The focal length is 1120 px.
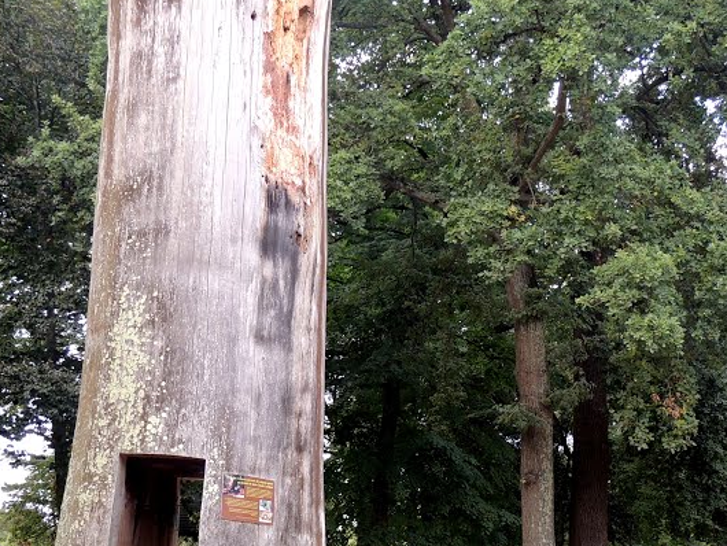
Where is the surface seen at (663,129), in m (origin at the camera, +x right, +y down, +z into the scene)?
(5.05, -2.41, 18.85)

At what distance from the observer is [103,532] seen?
7415 millimetres

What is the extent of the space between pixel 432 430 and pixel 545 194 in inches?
390

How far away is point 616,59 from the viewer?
50.5 ft

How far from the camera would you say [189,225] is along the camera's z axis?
8.05 meters

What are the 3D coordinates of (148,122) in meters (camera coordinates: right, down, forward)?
(-1.55, -1.08, 8.34)

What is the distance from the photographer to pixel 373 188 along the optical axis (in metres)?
17.4

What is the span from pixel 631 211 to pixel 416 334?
8407mm

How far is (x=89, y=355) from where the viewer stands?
8.12 meters

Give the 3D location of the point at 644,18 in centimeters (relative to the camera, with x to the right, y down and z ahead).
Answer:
(381, -344, 1531)

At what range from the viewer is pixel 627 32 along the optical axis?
15698 mm

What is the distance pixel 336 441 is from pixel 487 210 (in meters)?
13.4

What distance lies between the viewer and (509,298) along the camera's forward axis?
18417 mm

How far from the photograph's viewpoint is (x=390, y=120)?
17540mm

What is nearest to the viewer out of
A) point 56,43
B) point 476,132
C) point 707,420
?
point 476,132

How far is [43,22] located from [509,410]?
1090 centimetres

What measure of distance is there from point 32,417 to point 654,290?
1121 cm

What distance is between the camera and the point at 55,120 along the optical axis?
69.1 feet

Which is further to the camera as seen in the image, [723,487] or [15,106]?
[723,487]

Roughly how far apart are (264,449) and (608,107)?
965cm

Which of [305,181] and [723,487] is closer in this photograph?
[305,181]

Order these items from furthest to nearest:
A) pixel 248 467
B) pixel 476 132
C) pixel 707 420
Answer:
1. pixel 707 420
2. pixel 476 132
3. pixel 248 467

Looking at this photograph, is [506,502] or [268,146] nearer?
[268,146]
